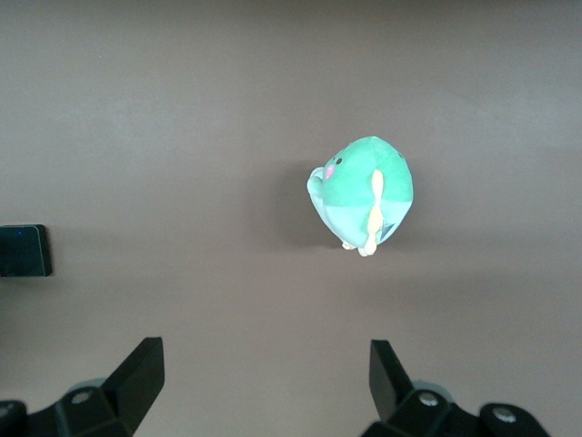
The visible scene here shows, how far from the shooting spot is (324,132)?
536 mm

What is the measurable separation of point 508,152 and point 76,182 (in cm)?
67.5

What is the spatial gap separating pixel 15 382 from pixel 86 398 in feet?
2.238

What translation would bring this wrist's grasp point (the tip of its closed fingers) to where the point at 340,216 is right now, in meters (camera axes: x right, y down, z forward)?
(0.064, -0.064, 0.237)

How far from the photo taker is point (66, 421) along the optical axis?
0.320 ft

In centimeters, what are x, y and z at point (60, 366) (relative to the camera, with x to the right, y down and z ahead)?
(-39.8, 25.0, 59.5)

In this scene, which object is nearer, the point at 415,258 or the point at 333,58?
the point at 333,58

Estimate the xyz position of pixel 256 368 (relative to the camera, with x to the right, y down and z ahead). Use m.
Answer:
(-0.062, 0.251, 0.593)

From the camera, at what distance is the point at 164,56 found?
522 mm

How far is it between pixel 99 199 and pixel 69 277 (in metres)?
0.141

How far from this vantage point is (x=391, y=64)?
52.1 centimetres

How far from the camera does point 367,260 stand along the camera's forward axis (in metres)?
0.565

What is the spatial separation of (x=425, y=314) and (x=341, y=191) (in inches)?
12.27

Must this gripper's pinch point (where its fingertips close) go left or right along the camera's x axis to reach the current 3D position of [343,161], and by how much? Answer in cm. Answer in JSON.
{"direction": "right", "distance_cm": 6.6}

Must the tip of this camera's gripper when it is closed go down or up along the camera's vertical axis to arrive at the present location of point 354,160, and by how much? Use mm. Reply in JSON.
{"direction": "up", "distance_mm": 124}

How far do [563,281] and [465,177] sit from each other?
24.1cm

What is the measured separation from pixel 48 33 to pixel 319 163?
0.447 metres

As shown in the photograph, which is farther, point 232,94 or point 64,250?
point 64,250

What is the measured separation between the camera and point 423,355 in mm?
587

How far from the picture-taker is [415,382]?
0.594 metres

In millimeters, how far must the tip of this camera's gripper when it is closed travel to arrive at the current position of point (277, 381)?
484

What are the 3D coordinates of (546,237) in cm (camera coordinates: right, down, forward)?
(40.3, 2.8, 55.6)

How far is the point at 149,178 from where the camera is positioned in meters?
0.549

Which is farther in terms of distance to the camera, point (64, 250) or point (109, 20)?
point (64, 250)

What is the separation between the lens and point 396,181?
0.376 metres
